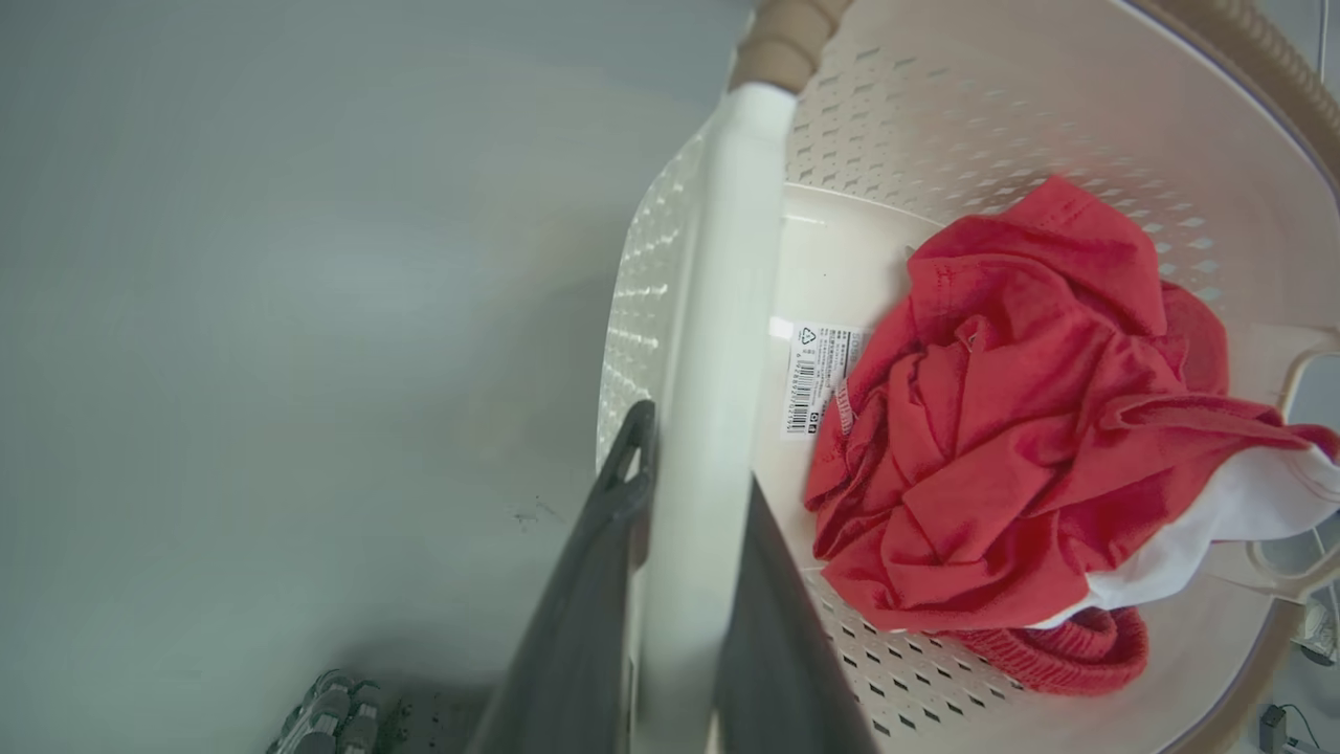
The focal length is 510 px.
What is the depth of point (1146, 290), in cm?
20.7
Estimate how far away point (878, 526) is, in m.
0.239
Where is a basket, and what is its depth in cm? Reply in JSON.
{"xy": [895, 132], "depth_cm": 19.9}
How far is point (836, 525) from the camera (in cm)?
26.1
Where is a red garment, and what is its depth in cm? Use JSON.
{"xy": [1049, 425], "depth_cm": 20.8}
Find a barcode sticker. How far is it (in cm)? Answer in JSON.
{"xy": [825, 347], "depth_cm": 25.9}
